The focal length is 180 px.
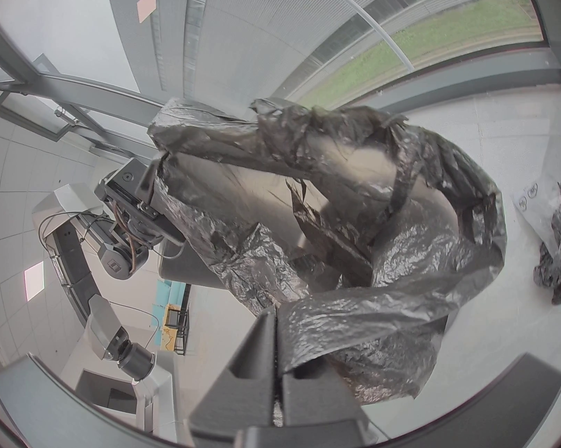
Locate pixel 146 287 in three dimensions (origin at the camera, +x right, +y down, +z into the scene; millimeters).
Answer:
(-3021, 1473, 3386)

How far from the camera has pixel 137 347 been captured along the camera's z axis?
0.313m

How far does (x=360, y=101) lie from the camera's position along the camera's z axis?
1.663 ft

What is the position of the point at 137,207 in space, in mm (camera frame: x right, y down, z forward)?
(-154, -17, 161)

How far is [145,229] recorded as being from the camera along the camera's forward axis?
7.53 inches

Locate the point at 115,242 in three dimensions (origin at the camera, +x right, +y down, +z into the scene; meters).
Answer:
(-0.267, 0.033, 0.226)

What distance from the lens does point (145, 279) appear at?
3396 millimetres

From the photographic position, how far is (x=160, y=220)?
0.554ft

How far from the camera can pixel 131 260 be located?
9.20 inches

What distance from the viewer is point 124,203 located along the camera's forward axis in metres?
0.151

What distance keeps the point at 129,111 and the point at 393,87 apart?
1341mm

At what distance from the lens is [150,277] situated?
137.20 inches

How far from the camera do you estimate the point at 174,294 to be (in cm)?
335.1
